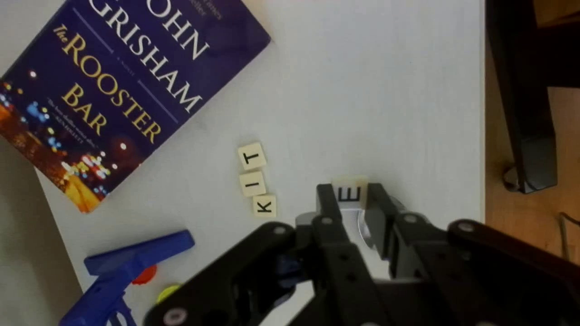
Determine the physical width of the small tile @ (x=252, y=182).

1.8 centimeters

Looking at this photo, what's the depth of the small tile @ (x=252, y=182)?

26.1 centimeters

